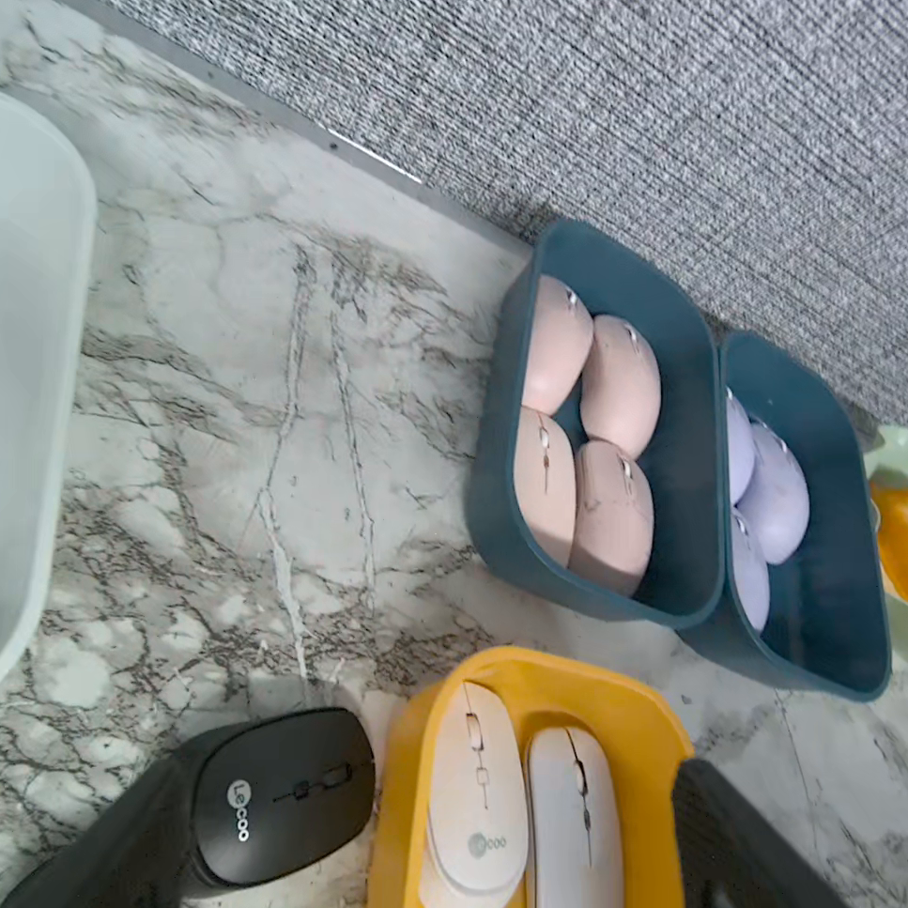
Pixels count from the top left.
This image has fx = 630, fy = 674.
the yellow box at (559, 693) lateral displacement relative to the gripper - right: 7.5 cm
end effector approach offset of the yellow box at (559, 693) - 17.9 cm
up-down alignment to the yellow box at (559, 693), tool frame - down: 18.0 cm
